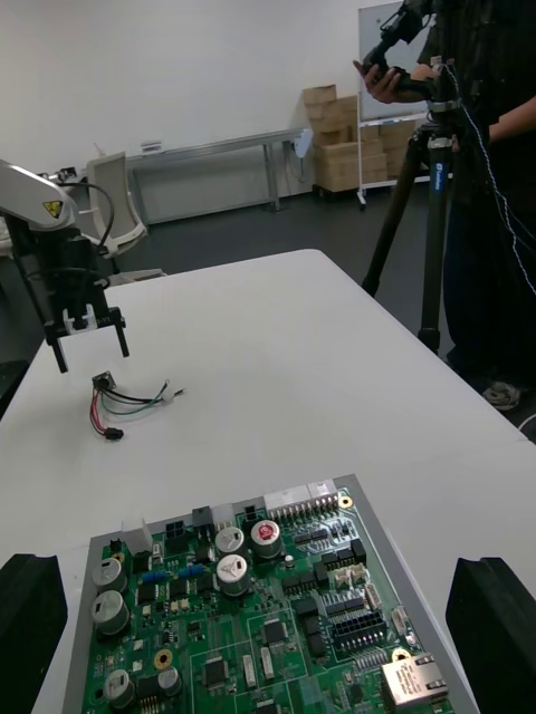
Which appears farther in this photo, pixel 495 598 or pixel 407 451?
pixel 407 451

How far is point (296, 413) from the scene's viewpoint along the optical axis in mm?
618

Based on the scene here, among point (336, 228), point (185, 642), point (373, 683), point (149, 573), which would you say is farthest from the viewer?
point (336, 228)

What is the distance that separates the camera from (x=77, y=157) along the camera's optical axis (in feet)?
14.63

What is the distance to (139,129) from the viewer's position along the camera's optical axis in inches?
175.20

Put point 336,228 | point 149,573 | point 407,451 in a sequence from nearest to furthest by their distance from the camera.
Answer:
1. point 149,573
2. point 407,451
3. point 336,228

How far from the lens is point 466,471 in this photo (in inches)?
18.91

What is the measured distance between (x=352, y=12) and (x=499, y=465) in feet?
17.29

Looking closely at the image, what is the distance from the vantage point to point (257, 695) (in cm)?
20.9

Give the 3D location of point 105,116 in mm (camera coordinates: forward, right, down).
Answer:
(4343, -1561, -2418)

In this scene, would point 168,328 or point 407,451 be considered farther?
point 168,328

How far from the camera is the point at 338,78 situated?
4.57 metres

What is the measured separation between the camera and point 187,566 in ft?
0.90

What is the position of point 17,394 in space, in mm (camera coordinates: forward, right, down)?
(782, -439, 65)

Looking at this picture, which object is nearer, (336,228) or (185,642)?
(185,642)

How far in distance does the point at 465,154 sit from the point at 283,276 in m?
0.49

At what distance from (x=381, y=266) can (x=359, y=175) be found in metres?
3.79

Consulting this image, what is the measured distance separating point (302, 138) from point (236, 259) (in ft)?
6.58

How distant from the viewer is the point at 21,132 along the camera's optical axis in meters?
4.27

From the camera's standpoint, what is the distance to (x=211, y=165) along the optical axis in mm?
4730

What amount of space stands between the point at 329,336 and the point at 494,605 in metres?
0.73

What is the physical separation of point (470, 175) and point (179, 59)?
429.1 cm

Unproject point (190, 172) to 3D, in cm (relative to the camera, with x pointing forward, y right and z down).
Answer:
(471.7, -77.0, -200.8)
